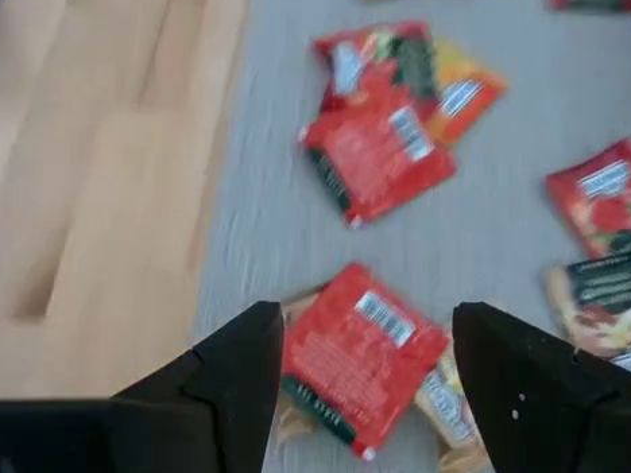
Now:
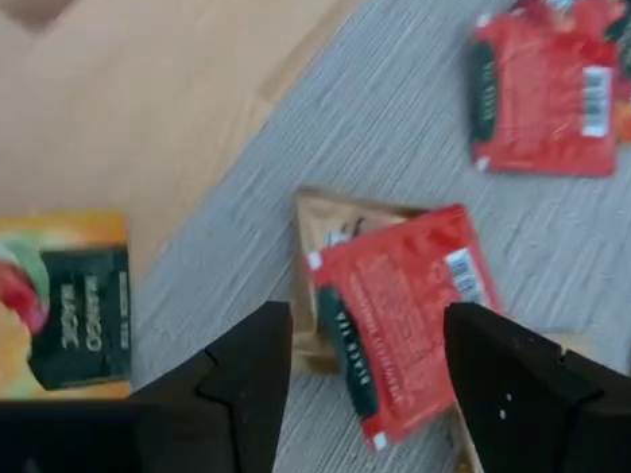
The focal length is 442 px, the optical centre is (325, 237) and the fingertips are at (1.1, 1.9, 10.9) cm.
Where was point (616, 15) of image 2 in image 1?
[392, 68]
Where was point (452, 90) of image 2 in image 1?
[310, 188]
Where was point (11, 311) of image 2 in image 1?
out of view
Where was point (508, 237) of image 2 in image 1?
[401, 260]
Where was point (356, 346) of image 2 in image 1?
[319, 402]
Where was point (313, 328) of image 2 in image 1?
[287, 409]
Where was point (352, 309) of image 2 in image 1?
[305, 379]
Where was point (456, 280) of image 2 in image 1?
[370, 317]
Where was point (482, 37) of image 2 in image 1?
[308, 144]
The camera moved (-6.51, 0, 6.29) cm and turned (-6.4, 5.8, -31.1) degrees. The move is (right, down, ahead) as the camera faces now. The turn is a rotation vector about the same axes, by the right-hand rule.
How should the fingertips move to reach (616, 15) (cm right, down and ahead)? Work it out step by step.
Match in image 1: (392, 68)
Lens distortion: small
Without the rotation = (392, 68) rotated by (6.4, -5.8, 31.1) degrees = (443, 65)
Shift in x = 443 - 616 = -173 px
Pixels from centre = 443 - 325 = 118 px
Depth = (focal length * move right - pixels from centre * move ahead) / shift = (442 * (-6.51) - 118 * 6.29) / (-173) = (-2877.42 - 742.22) / (-173) = -3619.64 / (-173) = 20.9 cm
Right of the camera: about 14.0 cm
Down from the camera: about -10.7 cm
From the fingertips = (right, down, depth) - fingertips = (14.0, -10.7, 20.9) - (1.1, 1.9, 10.9) = (12.9, -12.6, 10.0) cm
Is that point where the fingertips would close? no
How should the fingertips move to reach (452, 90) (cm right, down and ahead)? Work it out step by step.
Match in image 1: (310, 188)
Lens distortion: small
Without the rotation = (310, 188) rotated by (6.4, -5.8, 31.1) degrees = (308, 126)
Shift in x = 308 - 452 = -144 px
Pixels from centre = 308 - 325 = -17 px
Depth = (focal length * move right - pixels from centre * move ahead) / shift = (442 * (-6.51) - (-17) * 6.29) / (-144) = (-2877.42 - (-106.93)) / (-144) = -2770.49 / (-144) = 19.2 cm
Right of the camera = (x - centre x) * depth / focal length = (452 - 325) * 19.2 / 442 = 5.5 cm
Down from the camera = (y - centre y) * depth / focal length = (90 - 237) * 19.2 / 442 = -6.4 cm
From the fingertips = (right, down, depth) - fingertips = (5.5, -6.4, 19.2) - (1.1, 1.9, 10.9) = (4.4, -8.3, 8.3) cm
Is that point where the fingertips would close? no
